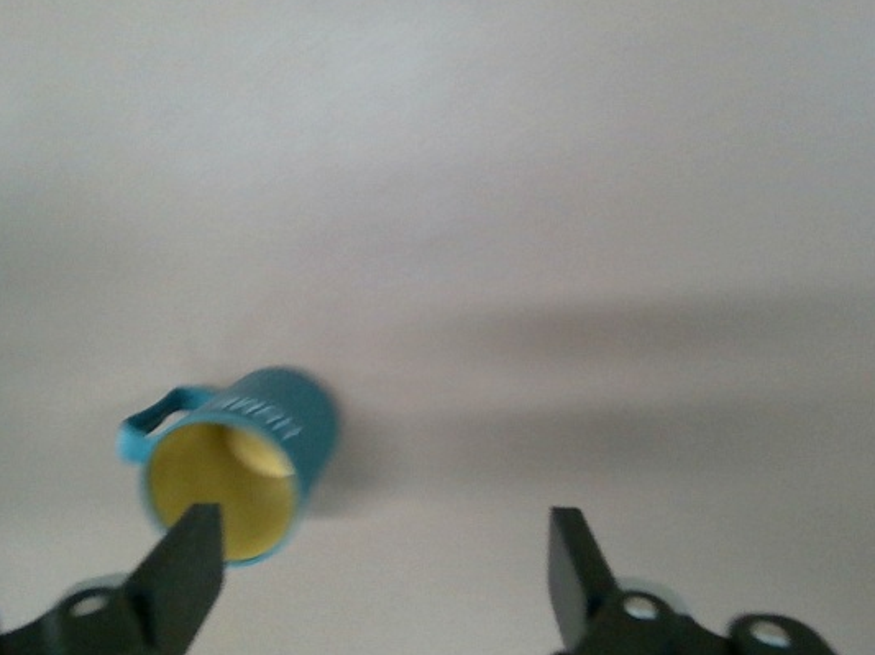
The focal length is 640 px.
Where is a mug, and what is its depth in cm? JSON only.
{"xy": [209, 457], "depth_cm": 36.8}
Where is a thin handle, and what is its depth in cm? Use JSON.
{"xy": [184, 396], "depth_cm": 40.1}
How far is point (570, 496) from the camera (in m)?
0.395
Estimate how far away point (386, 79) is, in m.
0.364
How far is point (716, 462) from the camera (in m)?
0.382
